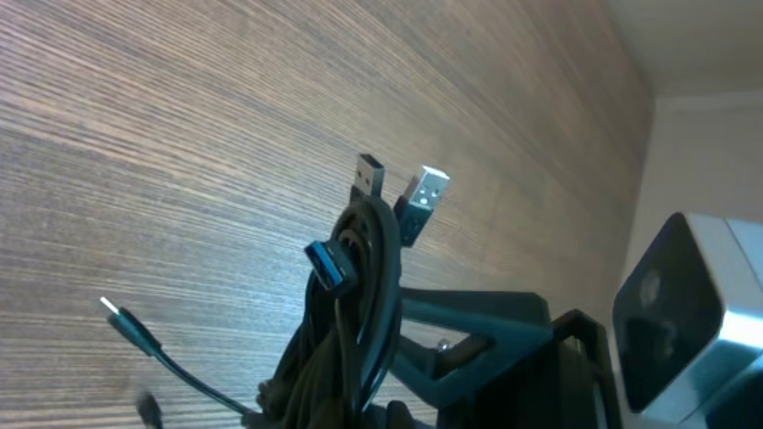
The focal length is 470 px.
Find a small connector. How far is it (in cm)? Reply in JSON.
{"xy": [332, 264], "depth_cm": 11.9}
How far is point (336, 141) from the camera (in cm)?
32.4
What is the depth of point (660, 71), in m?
0.733
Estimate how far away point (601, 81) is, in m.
0.635
